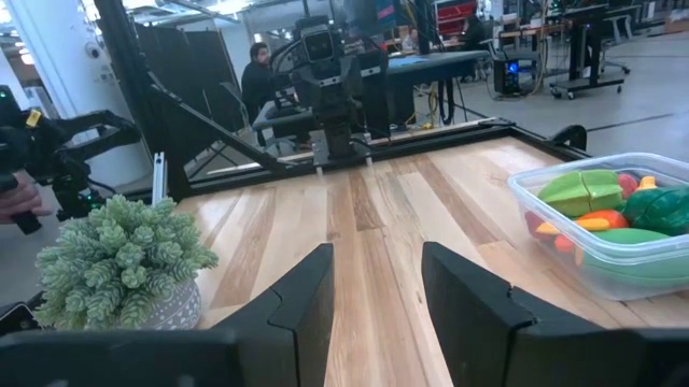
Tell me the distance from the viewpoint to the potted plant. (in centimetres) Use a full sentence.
Along the camera's viewing axis, the potted plant is 28.4 cm out.
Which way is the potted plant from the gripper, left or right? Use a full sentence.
The potted plant is positioned to the gripper's left.
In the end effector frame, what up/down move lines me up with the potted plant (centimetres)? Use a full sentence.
The gripper's vertical error to the potted plant, expressed in its own frame, is 9.1 cm down.
